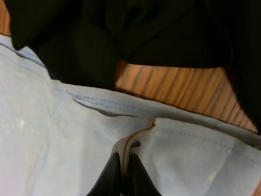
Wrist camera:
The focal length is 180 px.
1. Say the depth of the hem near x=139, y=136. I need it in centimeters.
about 15.6cm
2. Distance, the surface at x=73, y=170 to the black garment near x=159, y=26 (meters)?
about 0.159m
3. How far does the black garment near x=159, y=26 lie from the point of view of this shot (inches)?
about 5.0in
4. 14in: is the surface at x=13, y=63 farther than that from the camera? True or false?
false
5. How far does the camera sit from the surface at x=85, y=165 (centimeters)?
about 18.0cm
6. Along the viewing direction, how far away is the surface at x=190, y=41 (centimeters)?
about 12.9cm
